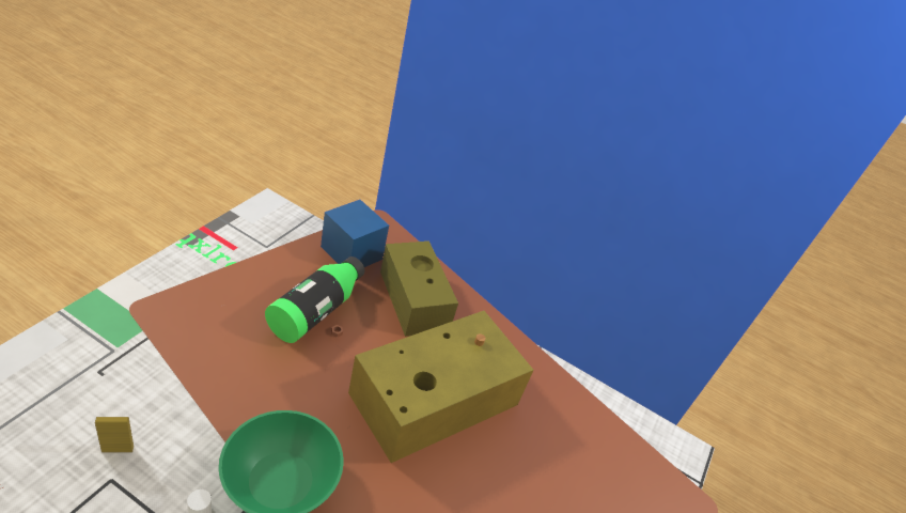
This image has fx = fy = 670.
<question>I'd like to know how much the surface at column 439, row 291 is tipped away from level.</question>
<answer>Approximately 0°.</answer>
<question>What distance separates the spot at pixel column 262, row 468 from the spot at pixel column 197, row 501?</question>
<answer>Approximately 7.3 cm.</answer>
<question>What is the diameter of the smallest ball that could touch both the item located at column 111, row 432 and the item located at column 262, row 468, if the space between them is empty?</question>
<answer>Approximately 8.8 cm.</answer>
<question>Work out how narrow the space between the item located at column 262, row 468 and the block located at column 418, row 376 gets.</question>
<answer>Approximately 5.1 cm.</answer>
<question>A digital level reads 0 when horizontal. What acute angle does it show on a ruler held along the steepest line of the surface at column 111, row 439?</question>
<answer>Approximately 90°.</answer>
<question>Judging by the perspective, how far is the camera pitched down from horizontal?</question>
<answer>Approximately 40°.</answer>
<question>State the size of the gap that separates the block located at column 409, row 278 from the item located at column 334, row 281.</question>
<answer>Approximately 3.2 cm.</answer>
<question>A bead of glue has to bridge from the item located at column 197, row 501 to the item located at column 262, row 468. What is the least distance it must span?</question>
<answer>Approximately 1.4 cm.</answer>
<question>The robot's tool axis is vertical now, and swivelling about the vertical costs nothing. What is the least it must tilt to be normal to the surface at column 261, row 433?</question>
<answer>Approximately 58°.</answer>
